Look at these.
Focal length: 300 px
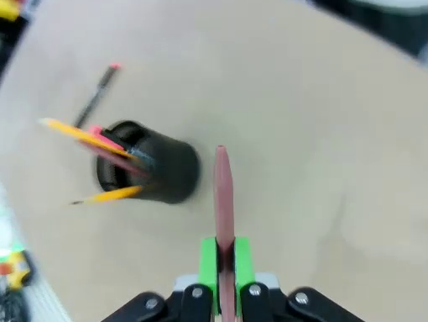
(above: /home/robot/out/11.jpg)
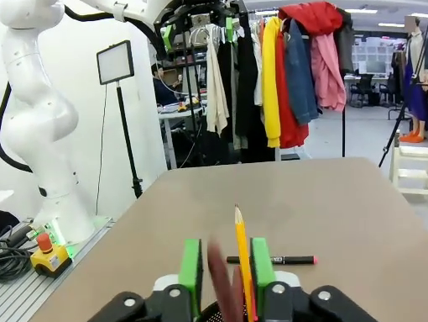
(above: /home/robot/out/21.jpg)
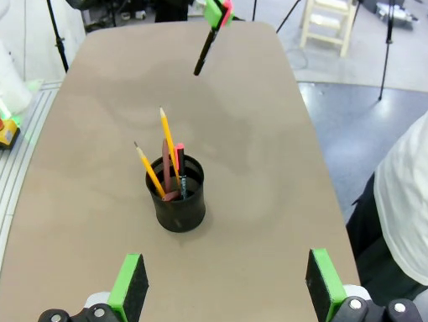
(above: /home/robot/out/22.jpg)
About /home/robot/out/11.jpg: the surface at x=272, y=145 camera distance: 34.0 cm
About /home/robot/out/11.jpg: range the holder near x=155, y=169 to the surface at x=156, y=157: 1.2 cm
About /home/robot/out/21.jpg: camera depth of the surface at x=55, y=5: 66.7 cm
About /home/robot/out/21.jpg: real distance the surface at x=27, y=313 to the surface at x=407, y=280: 72.8 cm
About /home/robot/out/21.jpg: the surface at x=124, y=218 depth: 63.7 cm
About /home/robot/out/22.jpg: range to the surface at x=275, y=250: 45.8 cm
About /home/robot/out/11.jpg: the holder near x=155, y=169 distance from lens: 30.3 cm
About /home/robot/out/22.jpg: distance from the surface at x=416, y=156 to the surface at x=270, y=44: 52.3 cm
